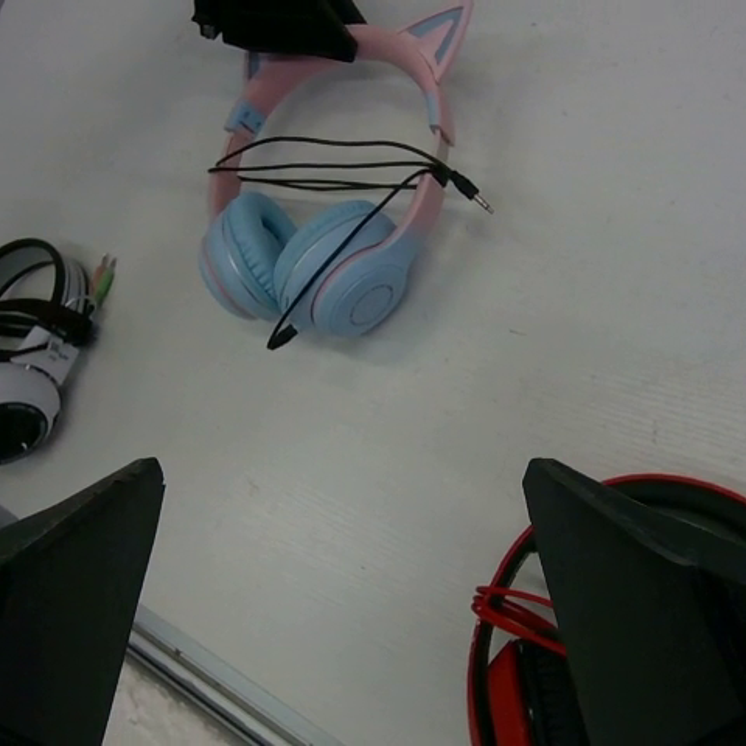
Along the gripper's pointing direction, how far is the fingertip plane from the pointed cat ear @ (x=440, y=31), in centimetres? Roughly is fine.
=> 32 cm
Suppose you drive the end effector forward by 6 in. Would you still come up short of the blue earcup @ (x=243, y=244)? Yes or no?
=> Yes
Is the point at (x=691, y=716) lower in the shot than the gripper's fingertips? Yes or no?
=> Yes
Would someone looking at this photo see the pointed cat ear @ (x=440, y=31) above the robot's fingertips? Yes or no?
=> Yes
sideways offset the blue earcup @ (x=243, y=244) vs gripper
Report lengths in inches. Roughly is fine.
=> 2 in left
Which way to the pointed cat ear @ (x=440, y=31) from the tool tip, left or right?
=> Right
